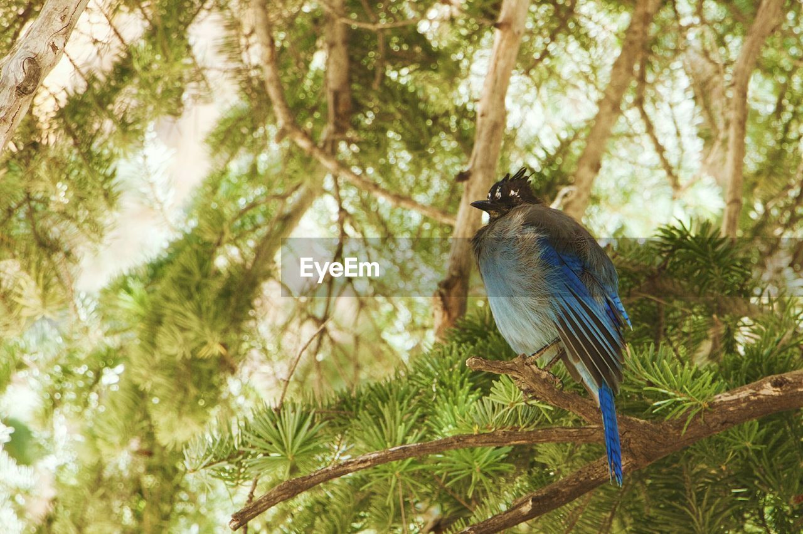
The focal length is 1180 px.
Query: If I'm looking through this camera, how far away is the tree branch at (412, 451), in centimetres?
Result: 89.2 centimetres
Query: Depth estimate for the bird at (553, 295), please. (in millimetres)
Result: 1007 millimetres
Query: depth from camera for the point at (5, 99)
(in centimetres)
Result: 83.0 centimetres
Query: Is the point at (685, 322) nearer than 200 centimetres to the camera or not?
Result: yes
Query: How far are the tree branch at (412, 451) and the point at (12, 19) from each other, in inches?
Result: 21.3 inches
